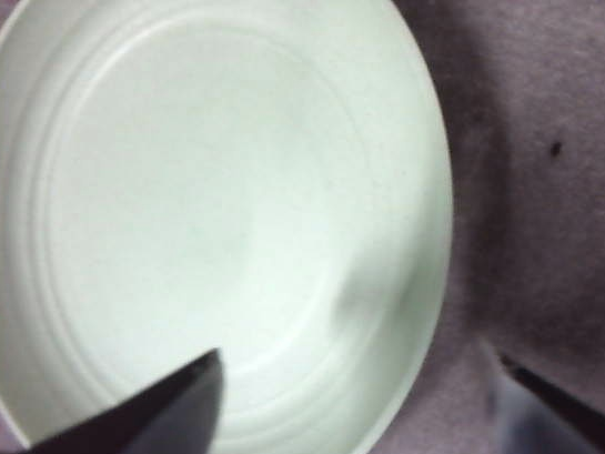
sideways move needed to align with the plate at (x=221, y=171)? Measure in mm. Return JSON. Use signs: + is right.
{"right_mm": -46}
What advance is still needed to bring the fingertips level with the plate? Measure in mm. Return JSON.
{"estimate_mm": 59}
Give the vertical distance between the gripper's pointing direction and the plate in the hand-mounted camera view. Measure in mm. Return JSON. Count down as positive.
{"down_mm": -40}
